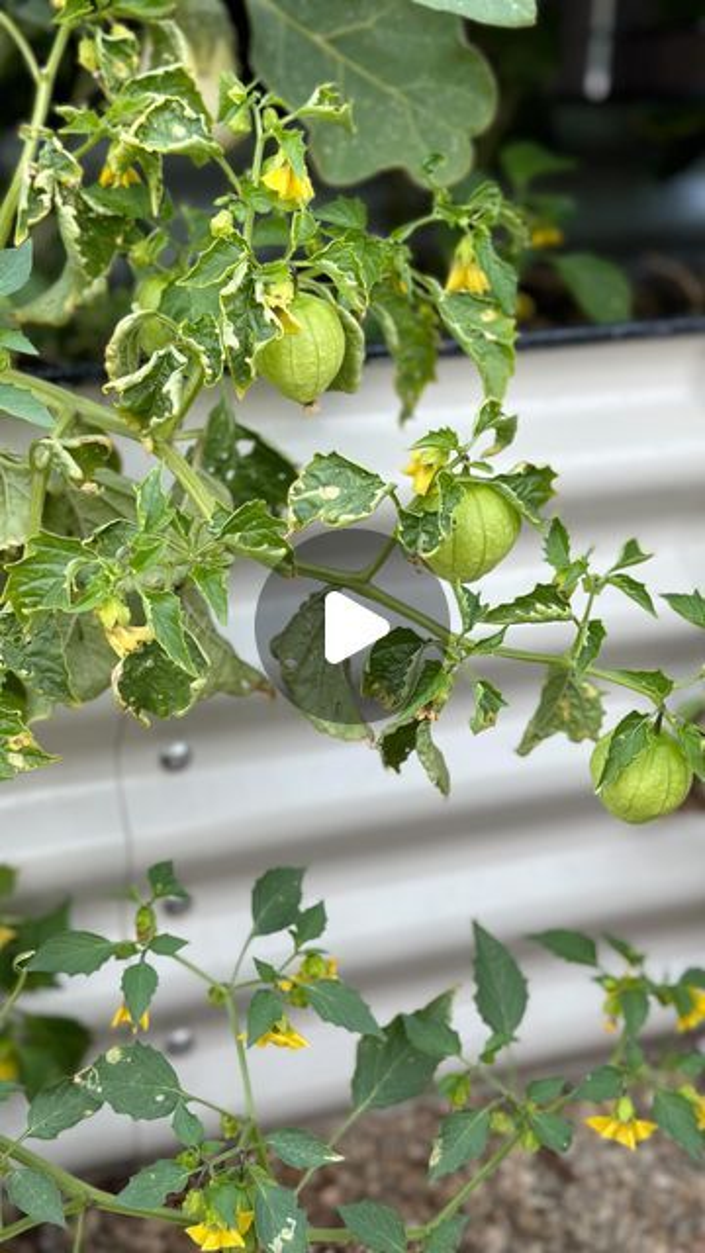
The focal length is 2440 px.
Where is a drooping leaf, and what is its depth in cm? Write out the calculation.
Location: (498, 985)
Opposite edges: (478, 923), (510, 1040)
Span in the image = sqrt((510 - 478)^2 + (1040 - 923)^2) = 121 px
Real span ≈ 5.2 cm
Depth = focal length * real span / span in the image = 2440 * 5.2 / 121 = 104.9 cm
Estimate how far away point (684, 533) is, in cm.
122.3
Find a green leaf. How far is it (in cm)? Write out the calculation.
Location: (316, 674)
Opposite edges: (294, 615), (343, 739)
Span in the image = sqrt((343 - 294)^2 + (739 - 615)^2) = 133 px
Real span ≈ 5.2 cm
Depth = focal length * real span / span in the image = 2440 * 5.2 / 133 = 95.4 cm
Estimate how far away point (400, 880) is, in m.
1.255
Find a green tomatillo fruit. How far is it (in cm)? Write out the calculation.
Location: (304, 351)
Opposite edges: (288, 398), (324, 300)
Span in the image = sqrt((324 - 288)^2 + (398 - 300)^2) = 104 px
Real span ≈ 3.8 cm
Depth = focal length * real span / span in the image = 2440 * 3.8 / 104 = 89.2 cm
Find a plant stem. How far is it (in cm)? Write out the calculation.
Location: (245, 1075)
Opposite edges: (228, 993), (265, 1167)
Span in the image = sqrt((265 - 228)^2 + (1167 - 993)^2) = 178 px
Real span ≈ 7.3 cm
Depth = focal length * real span / span in the image = 2440 * 7.3 / 178 = 100.1 cm
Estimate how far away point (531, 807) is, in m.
1.258
